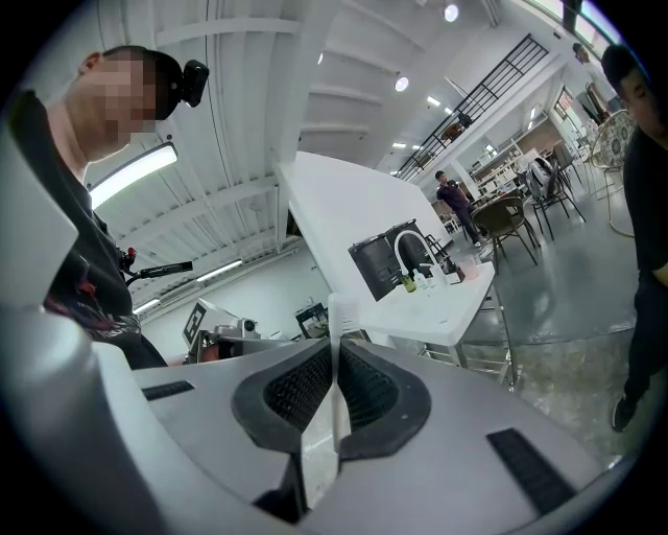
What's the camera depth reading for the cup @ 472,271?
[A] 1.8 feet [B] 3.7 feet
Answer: [A] 1.8 feet
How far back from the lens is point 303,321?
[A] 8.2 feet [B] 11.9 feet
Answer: [A] 8.2 feet
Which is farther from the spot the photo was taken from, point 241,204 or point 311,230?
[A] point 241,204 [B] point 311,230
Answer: [A] point 241,204
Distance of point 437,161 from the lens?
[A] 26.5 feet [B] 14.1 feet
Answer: [B] 14.1 feet
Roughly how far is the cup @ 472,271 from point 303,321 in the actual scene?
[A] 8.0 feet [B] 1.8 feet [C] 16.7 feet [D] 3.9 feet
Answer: [A] 8.0 feet
